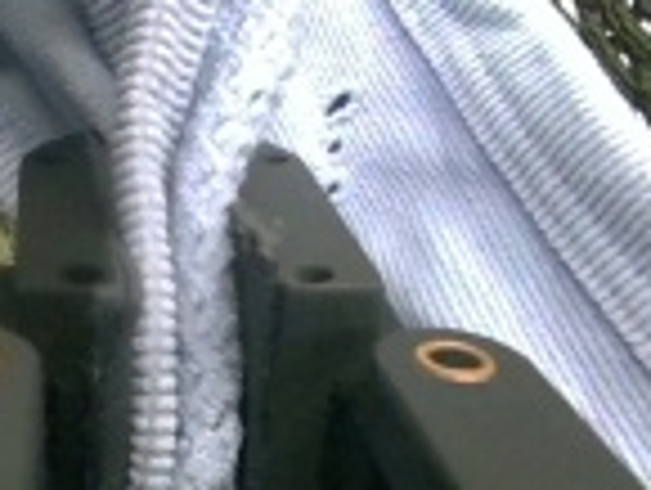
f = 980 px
Question: Estimate depth: the garment at (177, 289). (in centimeters)
Answer: 9.6

Question: Distance between the point at (527, 33) and the garment at (177, 289) please
(in centimeters)
Answer: 9.1

Question: Which sits further from the lens, the point at (392, 29) or the point at (123, 240)?
Answer: point at (392, 29)

Question: Pick the farther one: the point at (217, 402) or the point at (527, 33).
Answer: point at (527, 33)

Question: What's the camera depth reading for the point at (96, 191)? (in centimeters)
Answer: 10.1

